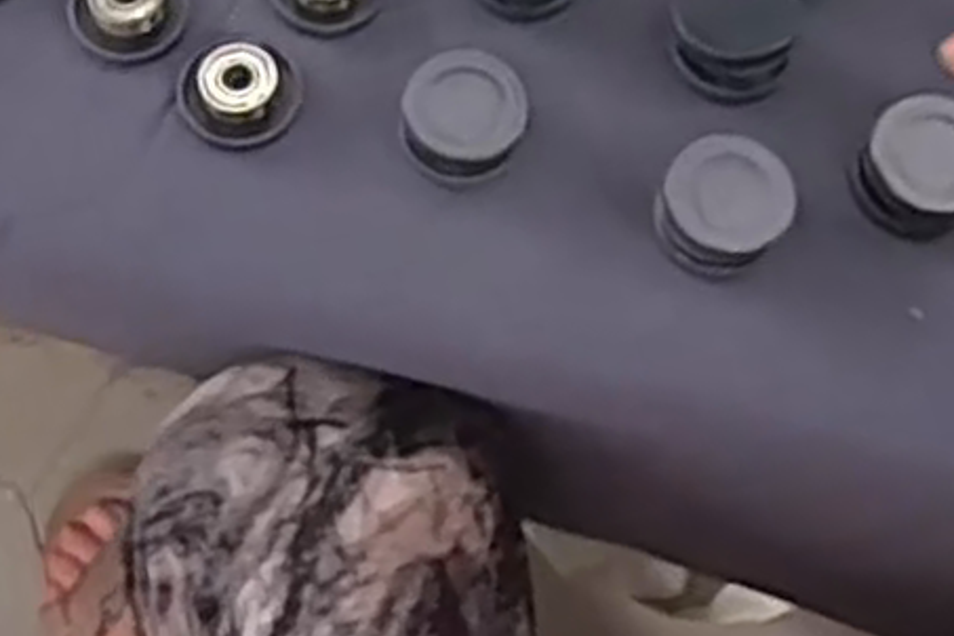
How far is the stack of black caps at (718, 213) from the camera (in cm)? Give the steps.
Endpoints: (654, 206), (798, 205)
Physical size: about 3.8 cm
Apparent size = sqrt((798 - 654)^2 + (206 - 205)^2) = 144 px
Focal length: about 1580 px
Depth = focal length * physical size / apparent size = 1580 * 3.8 / 144 = 41.7 cm
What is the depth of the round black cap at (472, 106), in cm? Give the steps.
Endpoints: (464, 49), (464, 180)
Physical size: about 3.6 cm
Apparent size = 180 - 49 = 131 px
Depth = focal length * physical size / apparent size = 1580 * 3.6 / 131 = 43.4 cm
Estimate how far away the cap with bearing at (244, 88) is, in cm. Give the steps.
Endpoints: (179, 94), (295, 94)
Physical size: about 3.2 cm
Apparent size = 295 - 179 = 116 px
Depth = focal length * physical size / apparent size = 1580 * 3.2 / 116 = 43.6 cm
